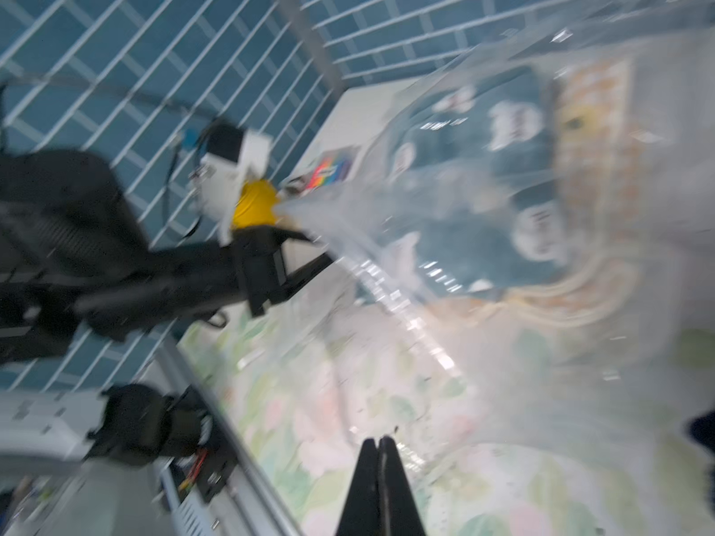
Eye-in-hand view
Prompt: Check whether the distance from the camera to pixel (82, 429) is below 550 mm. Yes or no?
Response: yes

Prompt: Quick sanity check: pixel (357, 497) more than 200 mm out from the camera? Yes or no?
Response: no

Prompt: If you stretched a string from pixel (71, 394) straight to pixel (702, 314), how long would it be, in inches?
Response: about 25.0 in

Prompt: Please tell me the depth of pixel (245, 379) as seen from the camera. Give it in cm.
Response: about 50.2 cm

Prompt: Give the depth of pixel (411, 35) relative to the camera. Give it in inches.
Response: about 24.0 in

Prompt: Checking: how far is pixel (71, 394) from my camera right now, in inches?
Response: about 14.3 in

